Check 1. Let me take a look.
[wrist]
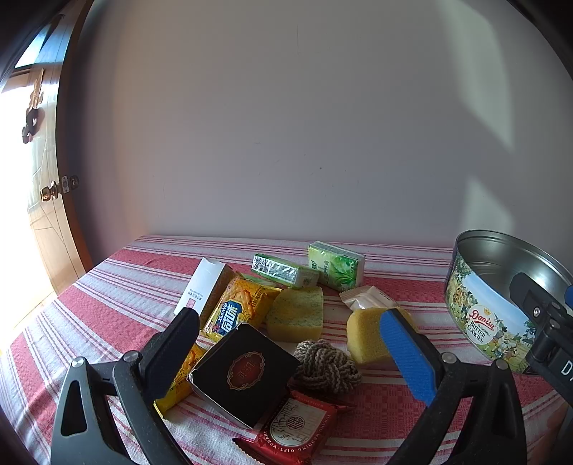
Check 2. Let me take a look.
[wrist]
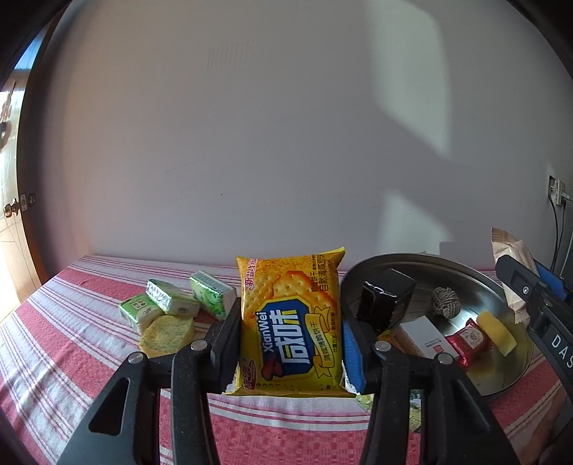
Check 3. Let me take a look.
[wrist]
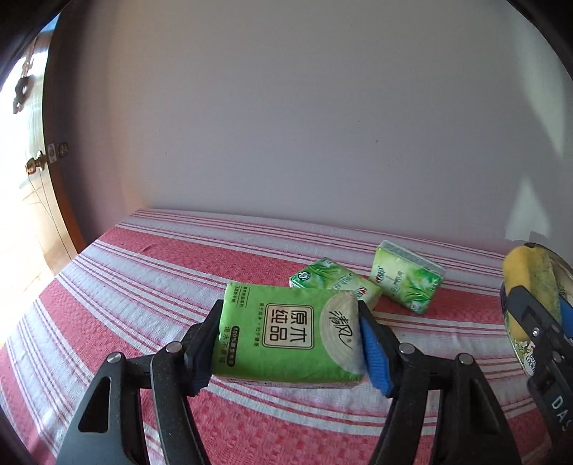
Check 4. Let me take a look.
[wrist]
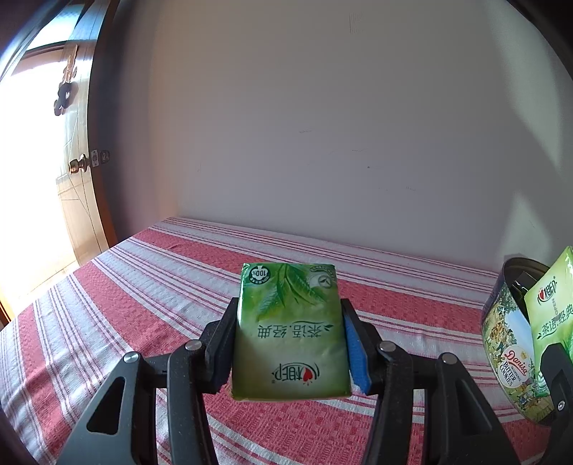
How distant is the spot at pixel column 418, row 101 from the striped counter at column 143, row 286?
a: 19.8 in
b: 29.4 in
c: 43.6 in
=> a
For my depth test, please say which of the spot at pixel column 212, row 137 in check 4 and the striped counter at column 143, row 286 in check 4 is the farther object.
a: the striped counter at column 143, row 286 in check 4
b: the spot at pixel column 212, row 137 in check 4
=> b
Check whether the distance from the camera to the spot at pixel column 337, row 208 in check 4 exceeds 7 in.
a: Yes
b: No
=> a
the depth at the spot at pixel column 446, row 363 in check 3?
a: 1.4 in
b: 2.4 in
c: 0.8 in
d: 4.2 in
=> b
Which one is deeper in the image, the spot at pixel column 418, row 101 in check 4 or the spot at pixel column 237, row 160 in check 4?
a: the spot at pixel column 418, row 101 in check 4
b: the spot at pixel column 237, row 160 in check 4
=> b
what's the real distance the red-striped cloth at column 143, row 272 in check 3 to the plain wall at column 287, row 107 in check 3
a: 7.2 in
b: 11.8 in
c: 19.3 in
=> b
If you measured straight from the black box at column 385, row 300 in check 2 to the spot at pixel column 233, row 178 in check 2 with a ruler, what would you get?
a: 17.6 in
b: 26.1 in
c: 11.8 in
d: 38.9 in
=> c
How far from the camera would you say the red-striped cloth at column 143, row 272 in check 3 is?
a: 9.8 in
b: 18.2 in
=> a
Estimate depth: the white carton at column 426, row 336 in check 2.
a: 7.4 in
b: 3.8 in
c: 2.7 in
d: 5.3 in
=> a
